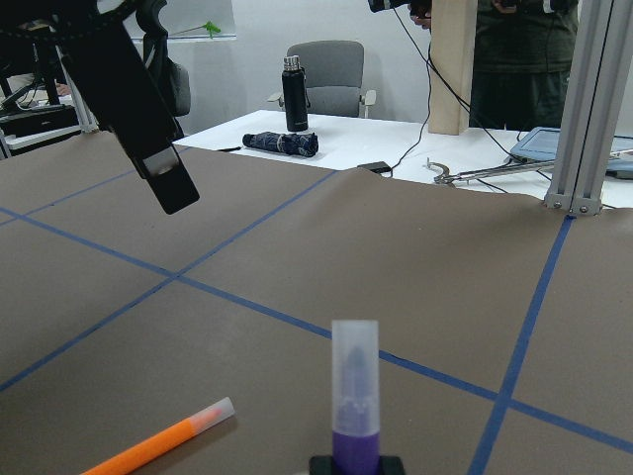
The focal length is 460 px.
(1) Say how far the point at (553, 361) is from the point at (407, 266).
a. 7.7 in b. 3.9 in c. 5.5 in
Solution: a
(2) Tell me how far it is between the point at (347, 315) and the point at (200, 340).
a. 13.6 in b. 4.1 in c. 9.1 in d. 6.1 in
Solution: d
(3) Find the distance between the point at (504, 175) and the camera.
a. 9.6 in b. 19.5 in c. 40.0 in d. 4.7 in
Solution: c
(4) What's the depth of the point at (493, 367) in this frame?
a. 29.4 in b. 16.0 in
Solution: b
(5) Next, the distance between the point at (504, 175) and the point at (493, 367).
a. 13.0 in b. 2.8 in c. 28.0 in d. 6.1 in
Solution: c
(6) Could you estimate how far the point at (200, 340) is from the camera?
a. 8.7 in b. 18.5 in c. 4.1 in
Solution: b
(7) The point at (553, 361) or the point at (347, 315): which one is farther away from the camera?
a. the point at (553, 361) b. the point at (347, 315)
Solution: b
